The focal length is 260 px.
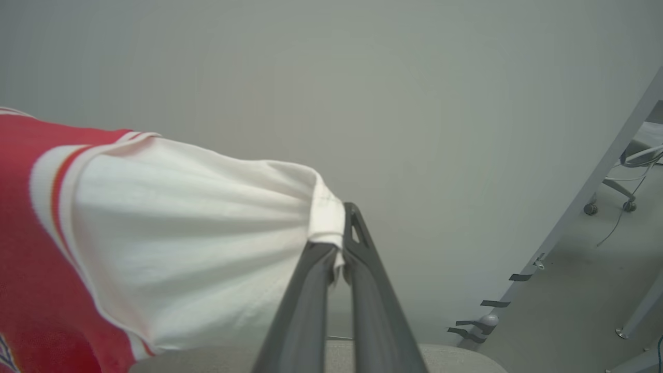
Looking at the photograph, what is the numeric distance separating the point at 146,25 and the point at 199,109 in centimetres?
11.8

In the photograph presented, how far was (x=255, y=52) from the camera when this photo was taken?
324 mm

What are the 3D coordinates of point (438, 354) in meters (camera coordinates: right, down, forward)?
(0.169, 0.265, 0.390)

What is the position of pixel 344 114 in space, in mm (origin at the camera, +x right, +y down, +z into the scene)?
(19, -102, 363)

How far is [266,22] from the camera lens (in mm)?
313

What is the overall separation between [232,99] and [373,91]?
19.5 centimetres

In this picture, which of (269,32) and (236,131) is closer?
(269,32)

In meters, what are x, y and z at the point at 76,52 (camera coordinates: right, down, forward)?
(-0.341, -0.180, 0.321)

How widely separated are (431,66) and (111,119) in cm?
45.5

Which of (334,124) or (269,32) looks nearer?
(269,32)

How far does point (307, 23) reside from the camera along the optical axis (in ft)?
1.028

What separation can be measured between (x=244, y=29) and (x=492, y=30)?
31.5cm

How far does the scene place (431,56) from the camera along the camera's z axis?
327 millimetres

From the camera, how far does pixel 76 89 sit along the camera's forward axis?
342mm

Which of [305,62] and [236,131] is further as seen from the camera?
[236,131]

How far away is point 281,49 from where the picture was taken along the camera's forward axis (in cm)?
32.4

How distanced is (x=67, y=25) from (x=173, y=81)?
0.157 meters

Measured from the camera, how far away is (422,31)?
12.42 inches

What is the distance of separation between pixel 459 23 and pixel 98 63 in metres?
0.476

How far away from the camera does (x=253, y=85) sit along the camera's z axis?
342 millimetres

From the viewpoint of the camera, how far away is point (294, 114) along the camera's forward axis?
0.363 m
